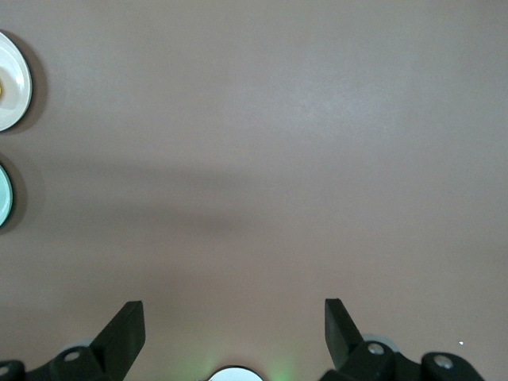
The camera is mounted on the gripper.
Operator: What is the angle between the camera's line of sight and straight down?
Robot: About 11°
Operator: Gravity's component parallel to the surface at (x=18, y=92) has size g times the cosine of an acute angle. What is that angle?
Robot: About 81°
